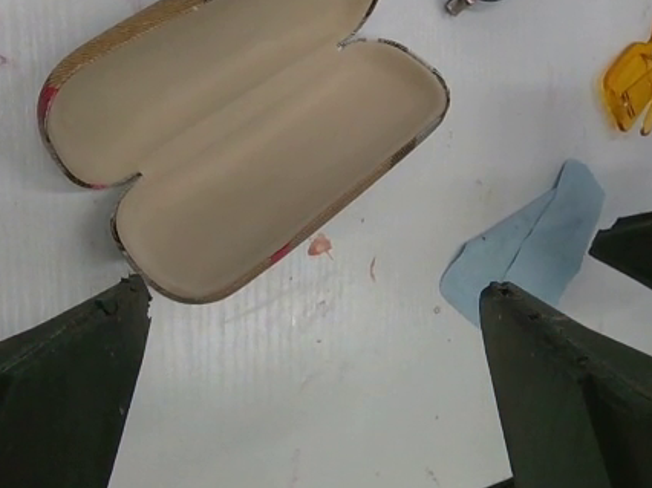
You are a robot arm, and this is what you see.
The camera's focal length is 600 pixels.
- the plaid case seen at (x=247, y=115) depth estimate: 264 mm
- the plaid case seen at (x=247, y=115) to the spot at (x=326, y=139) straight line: 37 mm
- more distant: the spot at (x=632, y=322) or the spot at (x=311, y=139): The spot at (x=632, y=322)
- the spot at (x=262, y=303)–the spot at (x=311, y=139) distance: 78 mm
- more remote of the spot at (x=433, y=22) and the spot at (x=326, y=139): The spot at (x=433, y=22)
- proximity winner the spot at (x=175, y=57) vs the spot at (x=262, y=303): The spot at (x=175, y=57)
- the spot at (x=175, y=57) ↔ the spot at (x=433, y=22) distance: 152 mm
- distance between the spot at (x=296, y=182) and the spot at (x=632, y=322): 316 mm
